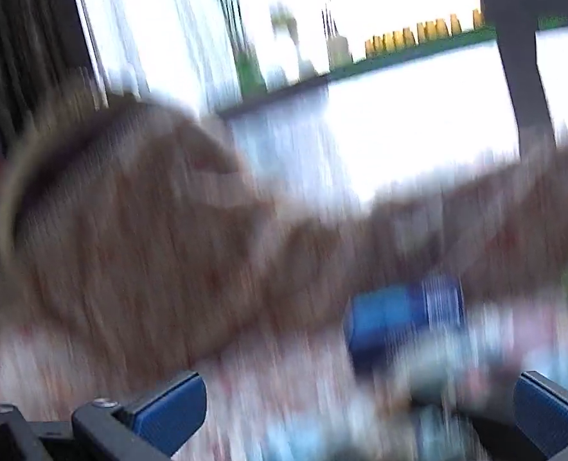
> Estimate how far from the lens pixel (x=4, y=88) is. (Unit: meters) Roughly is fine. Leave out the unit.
1.13
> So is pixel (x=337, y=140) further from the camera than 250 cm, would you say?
no
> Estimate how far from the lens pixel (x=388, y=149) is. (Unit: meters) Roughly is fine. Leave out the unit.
1.02
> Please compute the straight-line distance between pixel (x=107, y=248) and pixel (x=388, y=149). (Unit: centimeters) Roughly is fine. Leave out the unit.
62
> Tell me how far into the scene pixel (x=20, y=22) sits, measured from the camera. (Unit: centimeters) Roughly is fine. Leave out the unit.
109
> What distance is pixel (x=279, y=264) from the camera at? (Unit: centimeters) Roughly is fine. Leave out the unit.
84
